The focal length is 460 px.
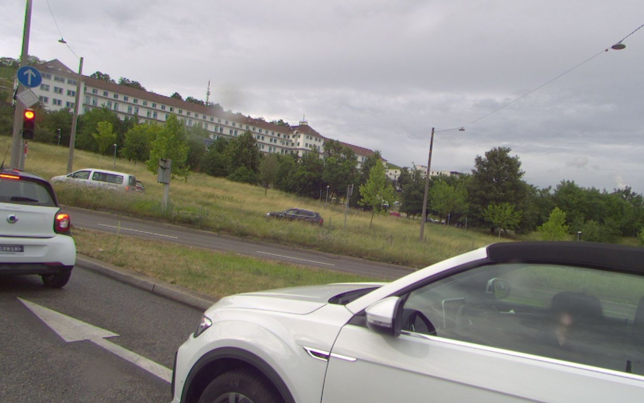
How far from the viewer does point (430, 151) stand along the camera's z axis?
42.6 metres

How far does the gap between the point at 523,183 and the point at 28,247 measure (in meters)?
77.7

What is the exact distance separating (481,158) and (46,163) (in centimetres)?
6114

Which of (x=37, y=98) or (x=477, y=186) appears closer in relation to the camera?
(x=37, y=98)

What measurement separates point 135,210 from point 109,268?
15.2 metres

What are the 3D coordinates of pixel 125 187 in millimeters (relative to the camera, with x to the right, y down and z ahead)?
(-12055, -779, 29737)

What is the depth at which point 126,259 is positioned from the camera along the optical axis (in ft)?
30.8

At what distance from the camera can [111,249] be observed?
33.5ft

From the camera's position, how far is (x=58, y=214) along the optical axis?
20.9ft

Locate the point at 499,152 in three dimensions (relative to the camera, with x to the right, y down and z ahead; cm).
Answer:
(3026, -798, 7512)

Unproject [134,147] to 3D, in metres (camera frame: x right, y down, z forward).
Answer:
(-30.19, -8.41, 77.93)

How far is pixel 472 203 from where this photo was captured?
254 feet

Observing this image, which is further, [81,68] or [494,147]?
[494,147]

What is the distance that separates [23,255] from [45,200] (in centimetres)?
88

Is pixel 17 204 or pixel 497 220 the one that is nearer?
pixel 17 204

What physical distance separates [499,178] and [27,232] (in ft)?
245

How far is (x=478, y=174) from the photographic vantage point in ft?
247

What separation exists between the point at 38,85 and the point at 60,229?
9555 mm

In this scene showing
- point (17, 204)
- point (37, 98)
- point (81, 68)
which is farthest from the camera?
point (81, 68)

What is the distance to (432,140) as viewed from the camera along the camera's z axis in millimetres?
42654

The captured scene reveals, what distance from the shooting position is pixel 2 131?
8101 cm

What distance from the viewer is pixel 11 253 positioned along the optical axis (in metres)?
5.90

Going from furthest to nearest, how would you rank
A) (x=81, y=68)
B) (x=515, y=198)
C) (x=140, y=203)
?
1. (x=515, y=198)
2. (x=81, y=68)
3. (x=140, y=203)
